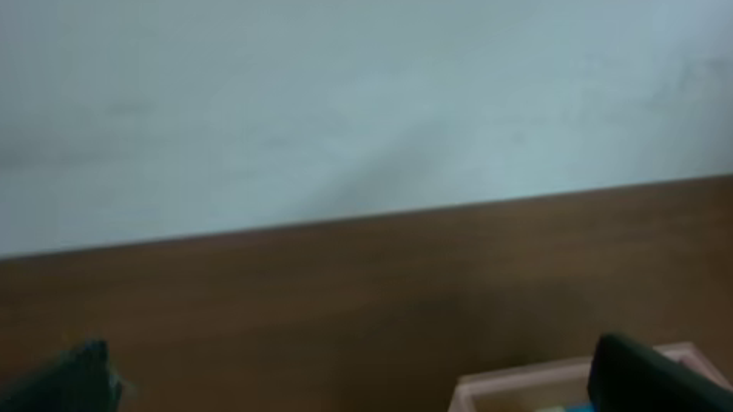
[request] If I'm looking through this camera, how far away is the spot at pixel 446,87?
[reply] About 57.4 cm from the camera.
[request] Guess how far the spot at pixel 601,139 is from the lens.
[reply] The depth is 68.2 cm.
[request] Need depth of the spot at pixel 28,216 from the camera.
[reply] Estimated at 52.8 cm.
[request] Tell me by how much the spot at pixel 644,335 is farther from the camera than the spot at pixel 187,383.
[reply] Roughly 7.5 cm.
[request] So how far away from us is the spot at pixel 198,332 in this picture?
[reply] The spot at pixel 198,332 sits about 48.2 cm away.
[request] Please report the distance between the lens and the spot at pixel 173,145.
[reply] The camera is 52.7 cm from the spot at pixel 173,145.
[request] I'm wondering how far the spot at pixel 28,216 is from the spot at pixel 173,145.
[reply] Best guess: 17.5 cm.
